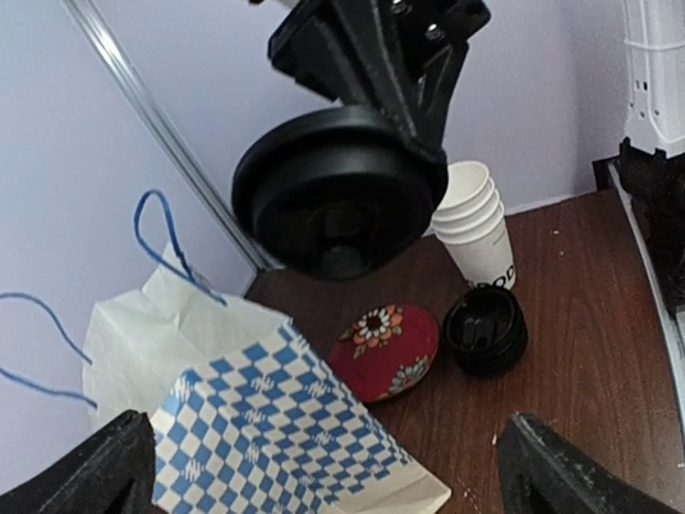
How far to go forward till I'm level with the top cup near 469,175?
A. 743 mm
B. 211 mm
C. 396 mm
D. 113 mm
C.

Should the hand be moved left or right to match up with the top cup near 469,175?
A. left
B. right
B.

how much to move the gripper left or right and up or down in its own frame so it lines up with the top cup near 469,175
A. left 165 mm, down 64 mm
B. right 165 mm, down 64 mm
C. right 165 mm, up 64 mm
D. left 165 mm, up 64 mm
B.

